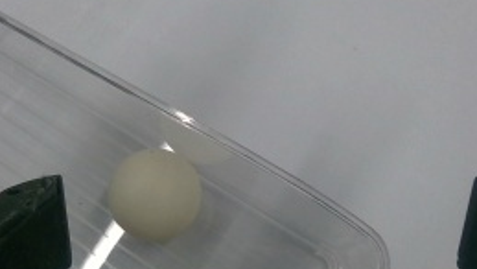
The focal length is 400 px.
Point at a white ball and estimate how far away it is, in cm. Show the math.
Position in the image: (155, 181)
Opposite edges: (109, 195), (201, 195)
Apparent span = 201 - 109 = 92 px
True span ≈ 4.4 cm
Depth = focal length × true span / apparent span = 400 × 4.4 / 92 = 19.1 cm
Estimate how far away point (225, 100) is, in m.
0.216
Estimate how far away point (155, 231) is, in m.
0.187
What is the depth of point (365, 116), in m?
0.206
